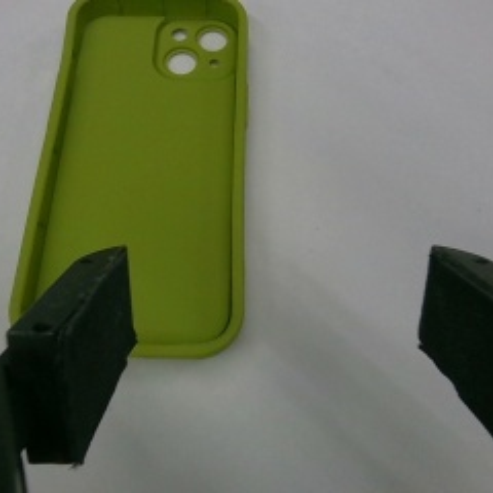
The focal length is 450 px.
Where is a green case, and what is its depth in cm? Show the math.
Pixel: (140, 179)
Edge pixels: (37, 176), (242, 179)
Size in pixels = √((242 - 37)² + (179 - 176)²) = 205 px
Real size ≈ 7.7 cm
Distance = focal length · real size / size in pixels = 450 · 7.7 / 205 = 16.9 cm
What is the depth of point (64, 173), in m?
0.174
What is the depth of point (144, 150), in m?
0.178
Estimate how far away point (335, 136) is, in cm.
18.4
